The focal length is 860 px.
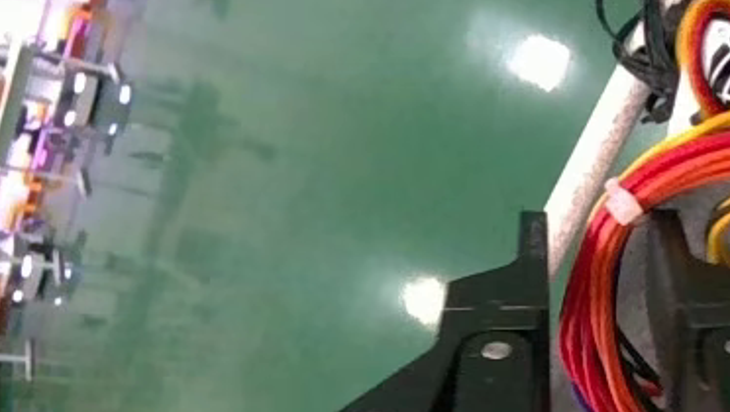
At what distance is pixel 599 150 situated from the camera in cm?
55.0

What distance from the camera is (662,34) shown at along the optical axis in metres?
0.50

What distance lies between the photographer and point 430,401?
11.5 centimetres

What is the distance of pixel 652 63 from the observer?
0.50 m
